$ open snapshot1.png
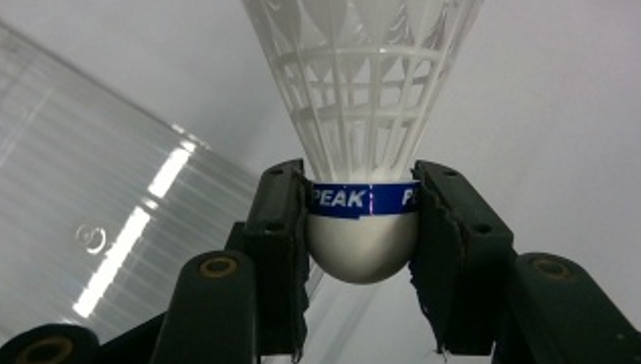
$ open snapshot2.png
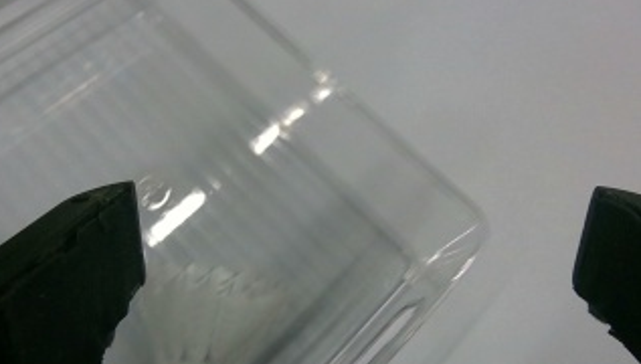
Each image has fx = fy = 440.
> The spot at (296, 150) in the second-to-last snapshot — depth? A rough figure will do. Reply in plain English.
Maybe 274mm.
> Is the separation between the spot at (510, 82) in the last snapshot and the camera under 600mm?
yes
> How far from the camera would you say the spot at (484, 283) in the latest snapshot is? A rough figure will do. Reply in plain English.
I'd estimate 230mm.
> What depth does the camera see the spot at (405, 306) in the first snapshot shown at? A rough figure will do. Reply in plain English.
It's about 262mm away.
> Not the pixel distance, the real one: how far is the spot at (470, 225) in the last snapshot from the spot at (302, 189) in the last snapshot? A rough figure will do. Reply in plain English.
Roughly 94mm.
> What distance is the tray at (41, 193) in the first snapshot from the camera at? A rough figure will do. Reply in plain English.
Maybe 266mm.
